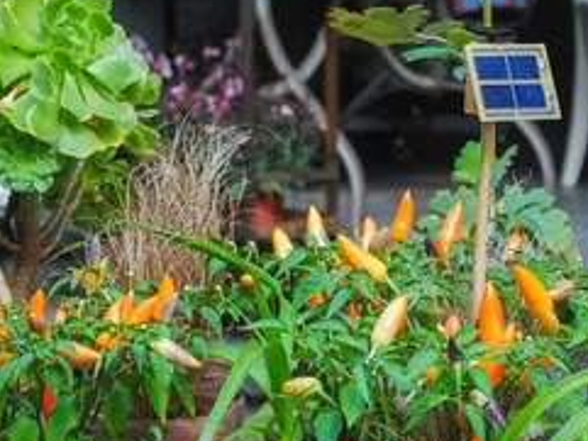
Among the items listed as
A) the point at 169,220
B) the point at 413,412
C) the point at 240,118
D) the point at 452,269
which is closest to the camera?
the point at 413,412

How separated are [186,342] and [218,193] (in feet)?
2.89

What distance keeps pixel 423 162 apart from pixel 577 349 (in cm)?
574

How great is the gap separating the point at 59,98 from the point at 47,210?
0.70m

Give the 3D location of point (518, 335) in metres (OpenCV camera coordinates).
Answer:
(0.26, 0.13, 2.61)

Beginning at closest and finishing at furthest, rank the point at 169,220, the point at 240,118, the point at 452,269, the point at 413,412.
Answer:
the point at 413,412, the point at 452,269, the point at 169,220, the point at 240,118

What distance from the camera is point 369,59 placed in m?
7.99

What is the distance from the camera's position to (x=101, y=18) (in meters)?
2.85

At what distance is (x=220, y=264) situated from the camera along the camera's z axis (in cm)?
313

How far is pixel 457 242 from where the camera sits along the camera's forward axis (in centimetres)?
302

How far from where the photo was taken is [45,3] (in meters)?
2.86

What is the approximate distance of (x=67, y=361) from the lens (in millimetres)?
2613

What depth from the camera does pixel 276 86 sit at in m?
6.71

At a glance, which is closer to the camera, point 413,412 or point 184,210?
point 413,412

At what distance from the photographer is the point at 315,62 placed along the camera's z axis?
7.15 meters

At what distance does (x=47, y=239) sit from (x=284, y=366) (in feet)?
2.18

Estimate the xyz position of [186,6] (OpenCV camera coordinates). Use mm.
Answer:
(-342, -684, 7121)

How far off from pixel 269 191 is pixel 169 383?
3268 millimetres

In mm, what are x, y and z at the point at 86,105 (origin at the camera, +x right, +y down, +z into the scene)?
(-261, -145, 2817)

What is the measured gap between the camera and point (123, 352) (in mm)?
2626

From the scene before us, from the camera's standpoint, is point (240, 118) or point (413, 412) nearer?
point (413, 412)

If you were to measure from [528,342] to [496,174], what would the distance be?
1.97ft
